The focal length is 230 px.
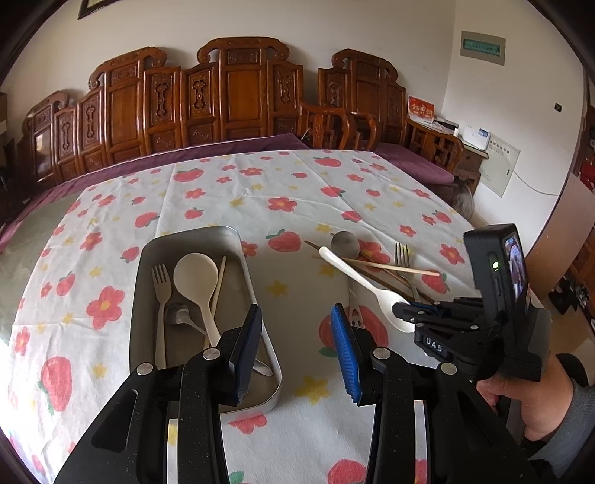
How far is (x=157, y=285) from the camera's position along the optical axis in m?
0.24

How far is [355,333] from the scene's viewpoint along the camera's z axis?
0.09m

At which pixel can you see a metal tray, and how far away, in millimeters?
(147, 257), 231 millimeters

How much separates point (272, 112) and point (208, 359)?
52.68 inches

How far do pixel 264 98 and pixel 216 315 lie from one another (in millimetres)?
1247

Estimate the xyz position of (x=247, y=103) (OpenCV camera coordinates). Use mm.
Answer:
(-275, -828, 1050)

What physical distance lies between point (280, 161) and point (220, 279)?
43.7cm

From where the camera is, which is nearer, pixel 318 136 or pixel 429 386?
pixel 429 386

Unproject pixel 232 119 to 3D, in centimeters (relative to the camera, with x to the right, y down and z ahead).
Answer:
(-35.6, -73.8, 107.1)

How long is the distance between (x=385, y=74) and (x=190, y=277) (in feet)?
5.67

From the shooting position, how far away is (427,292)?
284mm

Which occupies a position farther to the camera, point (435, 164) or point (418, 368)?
point (435, 164)

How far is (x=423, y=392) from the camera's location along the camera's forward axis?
6.1 centimetres

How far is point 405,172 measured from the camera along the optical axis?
3.066ft

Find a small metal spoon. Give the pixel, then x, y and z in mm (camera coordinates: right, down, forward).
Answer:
(179, 315), at (-130, 68, 221)

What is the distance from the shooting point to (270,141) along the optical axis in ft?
3.54

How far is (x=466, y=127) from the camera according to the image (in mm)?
1265

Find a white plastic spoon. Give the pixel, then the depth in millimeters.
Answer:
[357, 277], 281 millimeters

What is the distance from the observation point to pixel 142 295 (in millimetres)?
197

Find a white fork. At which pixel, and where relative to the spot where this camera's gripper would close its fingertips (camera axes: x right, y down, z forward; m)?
(161, 298), offset (-0.164, 0.020, 0.108)

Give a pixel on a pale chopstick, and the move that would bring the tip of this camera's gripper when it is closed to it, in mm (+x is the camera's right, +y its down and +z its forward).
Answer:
(219, 283), offset (-92, 1, 132)

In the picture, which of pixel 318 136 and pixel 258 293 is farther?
pixel 318 136
